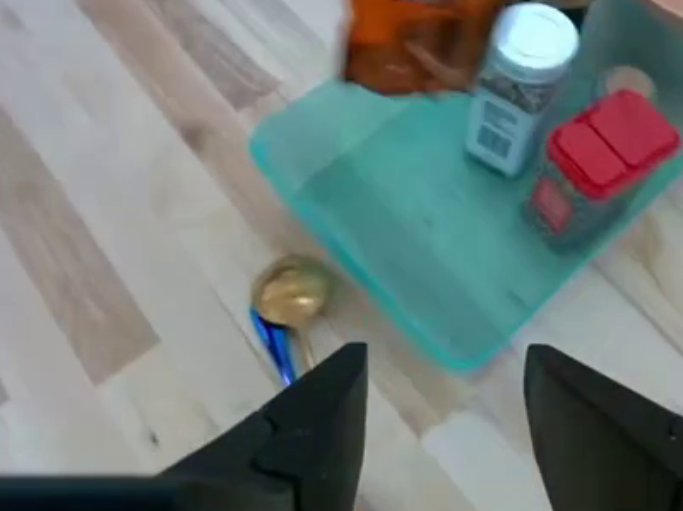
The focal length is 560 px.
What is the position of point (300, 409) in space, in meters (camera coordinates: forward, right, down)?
(0.077, -0.005, 0.021)

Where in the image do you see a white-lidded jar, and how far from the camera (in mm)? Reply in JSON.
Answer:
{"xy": [514, 64], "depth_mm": 284}

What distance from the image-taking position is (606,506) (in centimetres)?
7.0

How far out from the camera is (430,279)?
358 mm

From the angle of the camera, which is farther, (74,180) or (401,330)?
(74,180)

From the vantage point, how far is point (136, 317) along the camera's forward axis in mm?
369

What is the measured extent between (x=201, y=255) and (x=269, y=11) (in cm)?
21.6

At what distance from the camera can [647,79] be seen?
0.337 meters

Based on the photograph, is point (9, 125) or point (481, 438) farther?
point (9, 125)

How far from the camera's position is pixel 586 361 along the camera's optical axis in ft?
1.073

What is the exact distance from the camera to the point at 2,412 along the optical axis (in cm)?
35.3

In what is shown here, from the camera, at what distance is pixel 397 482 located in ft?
1.024

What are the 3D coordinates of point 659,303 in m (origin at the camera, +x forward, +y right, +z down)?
(0.336, 0.203, 0.030)

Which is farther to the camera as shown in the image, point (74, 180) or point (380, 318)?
point (74, 180)

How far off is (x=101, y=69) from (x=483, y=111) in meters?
0.301

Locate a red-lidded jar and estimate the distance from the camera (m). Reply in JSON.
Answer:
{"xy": [599, 149], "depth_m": 0.286}

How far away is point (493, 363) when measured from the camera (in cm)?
33.3

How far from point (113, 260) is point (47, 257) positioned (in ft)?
0.151

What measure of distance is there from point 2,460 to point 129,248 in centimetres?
14.5
